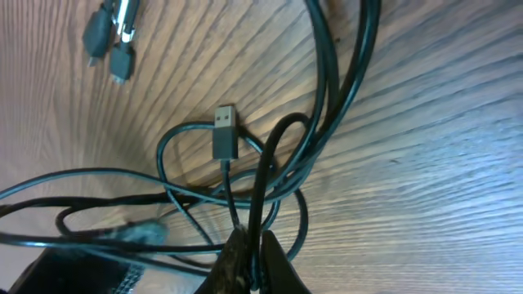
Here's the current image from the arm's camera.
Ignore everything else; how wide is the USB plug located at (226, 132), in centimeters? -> Best guess: 1.5cm.
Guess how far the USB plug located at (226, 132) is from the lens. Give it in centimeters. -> It's about 15.1cm away.
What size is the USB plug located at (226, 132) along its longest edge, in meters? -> close to 0.031m
